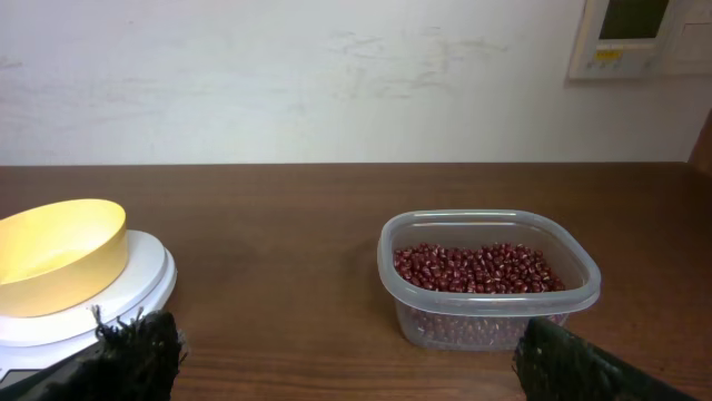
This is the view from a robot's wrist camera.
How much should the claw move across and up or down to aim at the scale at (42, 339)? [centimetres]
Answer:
23.4 centimetres to the left, 13.6 centimetres down
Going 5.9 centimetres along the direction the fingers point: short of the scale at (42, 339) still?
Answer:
yes
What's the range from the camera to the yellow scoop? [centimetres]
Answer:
34.3 centimetres
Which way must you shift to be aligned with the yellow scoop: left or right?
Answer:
left
